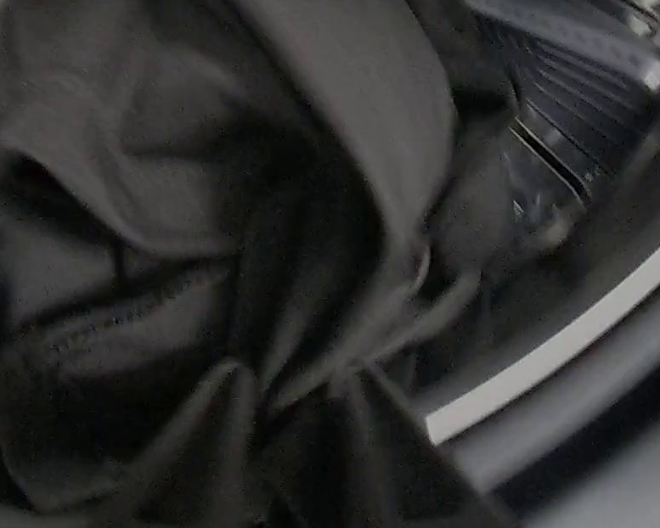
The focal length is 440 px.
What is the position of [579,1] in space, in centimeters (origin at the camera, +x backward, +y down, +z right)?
(-20.0, -13.5, 14.5)

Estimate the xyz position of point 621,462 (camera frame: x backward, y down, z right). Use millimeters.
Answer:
(-92, 49, 65)

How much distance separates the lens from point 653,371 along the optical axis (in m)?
0.096

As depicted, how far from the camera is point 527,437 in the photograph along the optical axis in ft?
0.324

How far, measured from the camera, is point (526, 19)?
19.7 cm

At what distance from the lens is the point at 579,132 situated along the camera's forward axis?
0.682 feet

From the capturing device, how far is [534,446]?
0.098 m

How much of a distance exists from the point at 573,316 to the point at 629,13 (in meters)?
0.200

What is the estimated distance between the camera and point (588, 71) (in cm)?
18.3

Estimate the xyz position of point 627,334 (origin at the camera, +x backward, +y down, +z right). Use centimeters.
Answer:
(-10.0, 2.1, 7.1)

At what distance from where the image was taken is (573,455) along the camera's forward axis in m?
0.096

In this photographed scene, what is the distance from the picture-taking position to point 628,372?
9.8 centimetres

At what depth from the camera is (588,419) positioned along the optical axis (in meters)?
0.097
